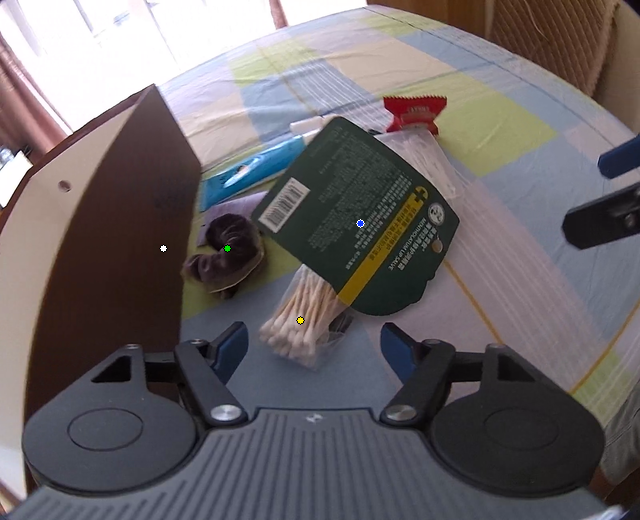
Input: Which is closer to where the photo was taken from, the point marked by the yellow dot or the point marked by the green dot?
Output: point marked by the yellow dot
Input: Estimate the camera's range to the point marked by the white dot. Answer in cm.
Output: 21.2
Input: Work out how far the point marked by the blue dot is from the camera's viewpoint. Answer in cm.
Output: 17.1
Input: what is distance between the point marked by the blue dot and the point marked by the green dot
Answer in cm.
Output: 8.6
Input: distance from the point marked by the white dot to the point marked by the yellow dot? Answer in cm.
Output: 12.7
